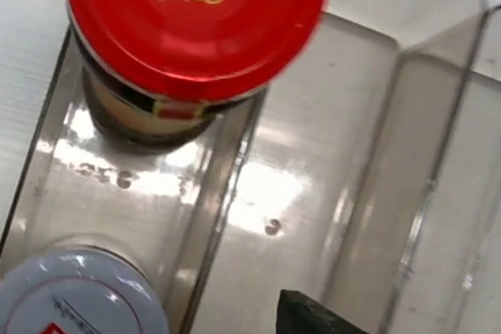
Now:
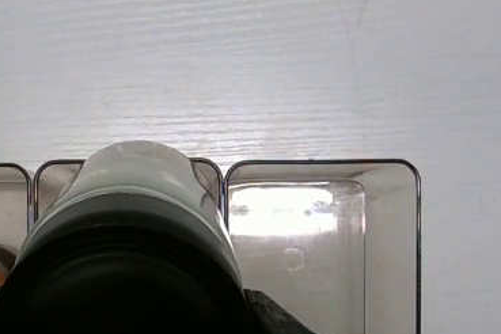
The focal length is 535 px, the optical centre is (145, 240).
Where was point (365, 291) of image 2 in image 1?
[498, 197]
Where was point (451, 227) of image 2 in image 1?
out of view
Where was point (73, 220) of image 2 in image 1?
moved
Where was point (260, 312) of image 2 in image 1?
on the gripper
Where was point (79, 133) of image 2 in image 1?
out of view
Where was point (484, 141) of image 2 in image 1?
out of view
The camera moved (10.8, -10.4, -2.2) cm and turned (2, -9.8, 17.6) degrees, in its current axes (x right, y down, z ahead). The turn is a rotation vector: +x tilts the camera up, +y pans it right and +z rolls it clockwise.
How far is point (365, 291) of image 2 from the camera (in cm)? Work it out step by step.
Same point in image 1: (498, 197)
Lens distortion: small
With the camera's turn undone = (498, 197) rotated by (-2, 9.8, -17.6) degrees = (611, 77)
Parallax in x = 611 - 365 = 246 px
Pixels from centre = 611 - 145 = 466 px
Depth = (focal length · move right - pixels from centre · move ahead) / parallax = (535 · 10.8 - 466 · (-2.2)) / 246 = (5778 - (-1025.2)) / 246 = 6803.2 / 246 = 27.7 cm
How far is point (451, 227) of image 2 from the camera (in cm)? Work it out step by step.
Same point in image 1: out of view, so can't triangulate
Depth by eye ≈ 26.8 cm
